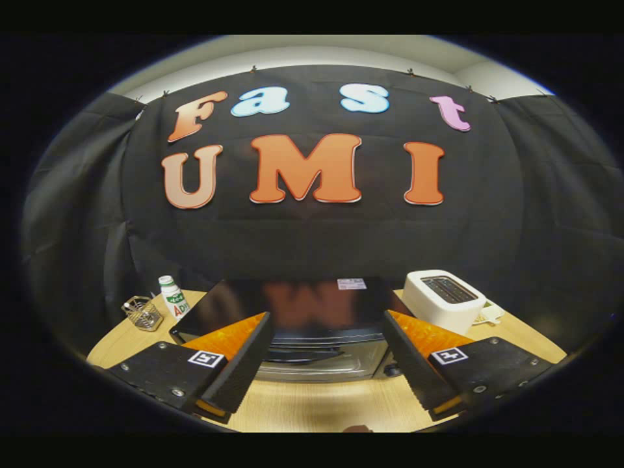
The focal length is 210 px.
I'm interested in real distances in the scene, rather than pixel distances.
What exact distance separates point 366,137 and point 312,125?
0.656 feet

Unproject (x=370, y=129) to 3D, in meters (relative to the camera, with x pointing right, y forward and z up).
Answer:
(0.205, 0.649, 0.439)

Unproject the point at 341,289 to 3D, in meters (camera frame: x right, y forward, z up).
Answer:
(0.054, 0.374, -0.118)

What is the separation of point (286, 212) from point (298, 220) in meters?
0.051

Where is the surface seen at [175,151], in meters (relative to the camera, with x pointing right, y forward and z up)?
(-0.601, 0.684, 0.410)

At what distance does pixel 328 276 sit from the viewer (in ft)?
2.463

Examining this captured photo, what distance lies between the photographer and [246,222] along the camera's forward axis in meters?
0.734

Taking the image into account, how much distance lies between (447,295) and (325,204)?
502mm

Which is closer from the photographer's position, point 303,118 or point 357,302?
point 357,302

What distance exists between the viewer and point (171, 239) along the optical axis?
767mm

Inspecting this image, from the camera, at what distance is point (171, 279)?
0.418 m

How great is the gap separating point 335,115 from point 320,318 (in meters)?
0.745

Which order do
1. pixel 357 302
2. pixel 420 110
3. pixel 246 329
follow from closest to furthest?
pixel 246 329, pixel 357 302, pixel 420 110

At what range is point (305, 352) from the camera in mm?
211

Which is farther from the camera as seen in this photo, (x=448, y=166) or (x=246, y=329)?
(x=448, y=166)

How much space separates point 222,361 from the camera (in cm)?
7.1

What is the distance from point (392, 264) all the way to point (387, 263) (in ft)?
0.064

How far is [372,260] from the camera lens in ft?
2.394

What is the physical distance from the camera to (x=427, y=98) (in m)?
0.601

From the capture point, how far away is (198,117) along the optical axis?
656mm

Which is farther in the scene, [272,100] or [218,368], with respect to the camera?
[272,100]

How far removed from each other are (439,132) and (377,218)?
0.496 metres

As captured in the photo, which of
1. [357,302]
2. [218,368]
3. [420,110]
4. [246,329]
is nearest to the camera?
[218,368]
